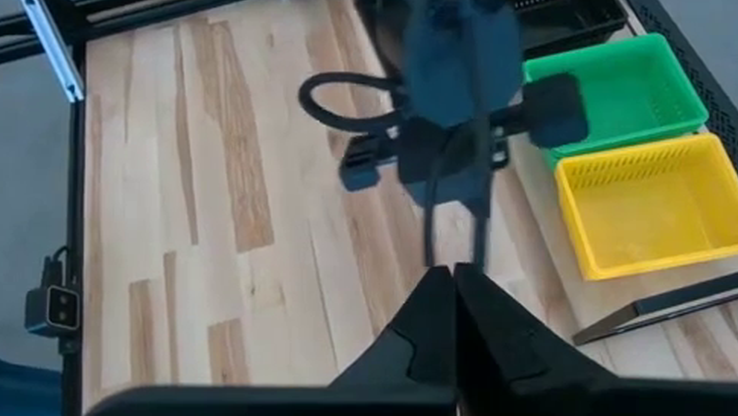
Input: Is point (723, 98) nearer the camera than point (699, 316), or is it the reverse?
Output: point (699, 316)
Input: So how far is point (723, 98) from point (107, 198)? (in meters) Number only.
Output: 1.038
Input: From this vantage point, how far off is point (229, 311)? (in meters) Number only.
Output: 0.561
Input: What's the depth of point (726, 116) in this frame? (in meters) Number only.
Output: 0.860
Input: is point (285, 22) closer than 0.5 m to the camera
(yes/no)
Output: no
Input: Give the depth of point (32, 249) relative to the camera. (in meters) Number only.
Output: 1.685
